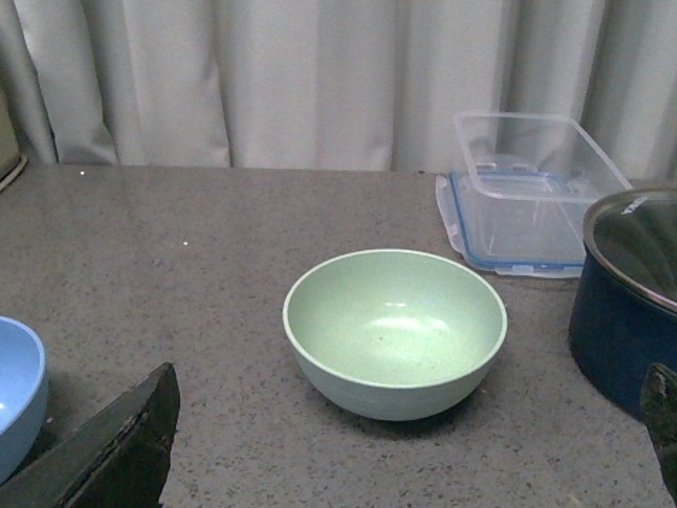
Please verify whether the lens is less than 0.3m from the surface at (68, 312). (yes/no)
=> No
Check: the surface at (419, 273) nearer than 0.2m to camera? (yes/no)
=> No
Estimate the extra distance from the camera to the surface at (541, 161) compared with the surface at (338, 236). (in meters) No need to be exact.
=> 0.12
How far away from the viewer does the surface at (513, 14) sit, in meters? No need to be exact.
=> 0.60
Can you tell how far the surface at (609, 369) is from the camera, in meters? No need to be exact.
=> 0.35
Checking: how far is the surface at (104, 426) from my camera right now, in meters? No need to be exact.
=> 0.08
What is the direct line distance between the surface at (68, 312) and the surface at (513, 14), in meters? No need to be exact.
=> 0.52
